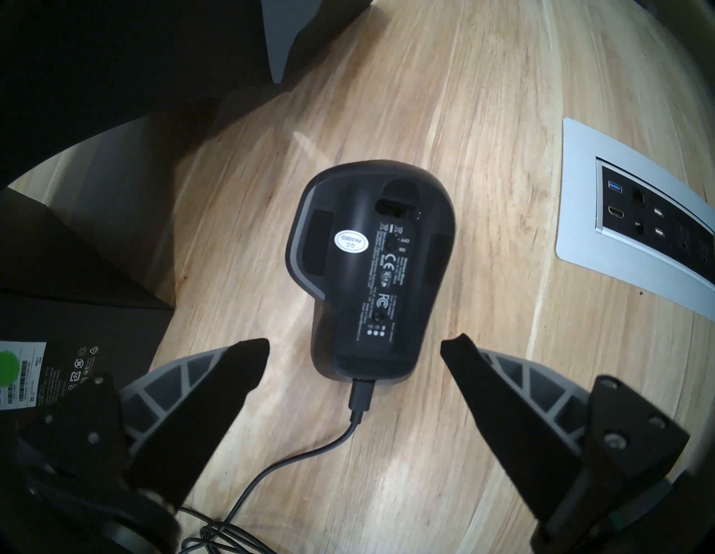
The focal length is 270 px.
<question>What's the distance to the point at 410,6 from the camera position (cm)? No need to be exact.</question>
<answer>22</answer>
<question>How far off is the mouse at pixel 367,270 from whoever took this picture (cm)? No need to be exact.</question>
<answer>13</answer>
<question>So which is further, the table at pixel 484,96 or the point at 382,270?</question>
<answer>table at pixel 484,96</answer>
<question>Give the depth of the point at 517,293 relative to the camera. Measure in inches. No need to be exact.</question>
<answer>6</answer>
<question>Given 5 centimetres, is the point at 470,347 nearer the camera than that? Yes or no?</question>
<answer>No.</answer>
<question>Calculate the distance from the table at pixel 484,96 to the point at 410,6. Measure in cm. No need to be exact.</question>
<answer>13</answer>
